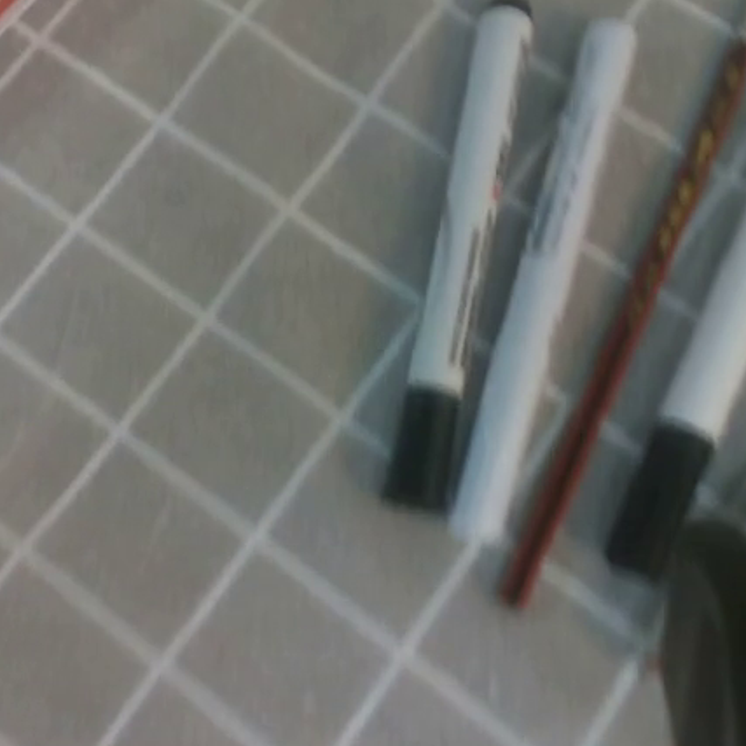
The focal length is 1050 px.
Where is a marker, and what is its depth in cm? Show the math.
Position in the image: (420, 469)
Edges: (435, 246), (486, 255)
Apparent span = √((486 − 435)² + (255 − 246)²) = 52 px
Physical span ≈ 1.4 cm
Depth = focal length × physical span ÷ apparent span = 1050 × 1.4 ÷ 52 = 28.3 cm
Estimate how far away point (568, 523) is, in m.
0.274
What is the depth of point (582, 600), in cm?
26.8
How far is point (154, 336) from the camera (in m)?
0.292
